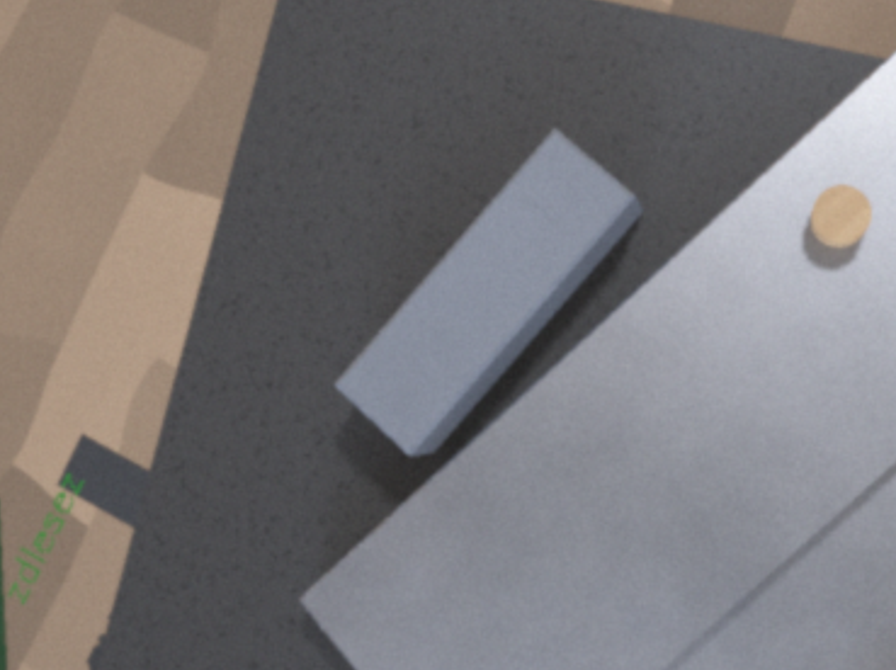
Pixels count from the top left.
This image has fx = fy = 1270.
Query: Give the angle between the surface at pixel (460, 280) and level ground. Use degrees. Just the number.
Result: 0
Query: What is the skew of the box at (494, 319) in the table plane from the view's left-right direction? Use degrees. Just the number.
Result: 48
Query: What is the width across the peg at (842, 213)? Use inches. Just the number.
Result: 0.4
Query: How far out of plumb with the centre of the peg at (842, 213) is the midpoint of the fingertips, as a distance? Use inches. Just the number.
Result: 2.9
